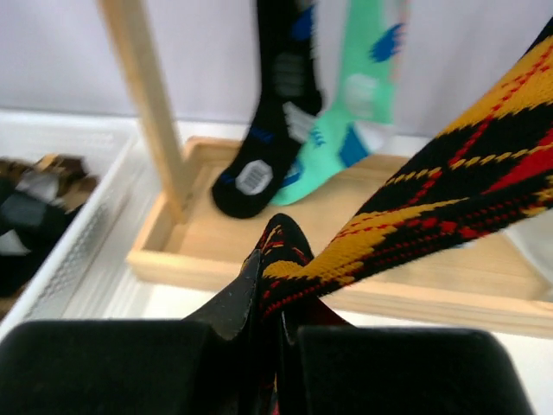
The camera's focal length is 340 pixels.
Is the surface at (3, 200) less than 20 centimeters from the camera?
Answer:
no
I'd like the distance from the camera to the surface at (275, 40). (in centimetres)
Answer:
38.9
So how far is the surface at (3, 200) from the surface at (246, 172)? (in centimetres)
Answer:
28.6
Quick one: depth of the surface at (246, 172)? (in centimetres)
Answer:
48.6
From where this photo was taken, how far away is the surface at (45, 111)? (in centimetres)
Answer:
71.4
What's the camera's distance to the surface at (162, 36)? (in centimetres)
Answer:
56.9
